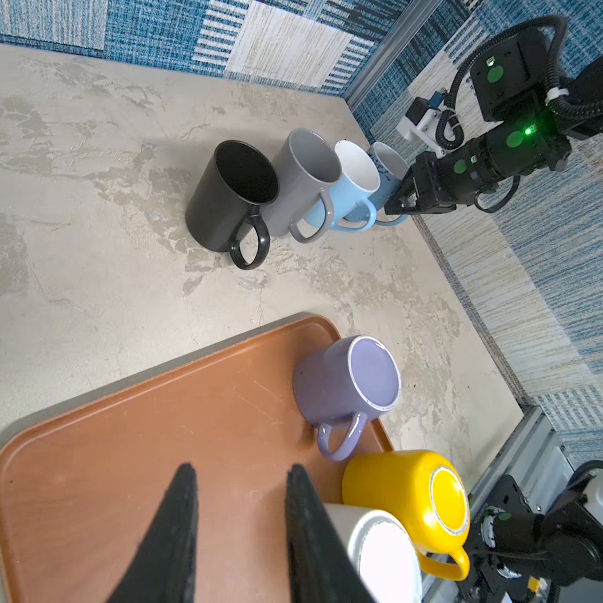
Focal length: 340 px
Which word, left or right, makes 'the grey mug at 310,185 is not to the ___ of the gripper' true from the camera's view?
left
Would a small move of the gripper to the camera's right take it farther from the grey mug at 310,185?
no
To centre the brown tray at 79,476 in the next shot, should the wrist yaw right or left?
left
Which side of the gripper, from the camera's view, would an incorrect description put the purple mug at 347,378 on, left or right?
left
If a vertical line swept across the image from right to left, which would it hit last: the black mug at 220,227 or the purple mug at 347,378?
the black mug
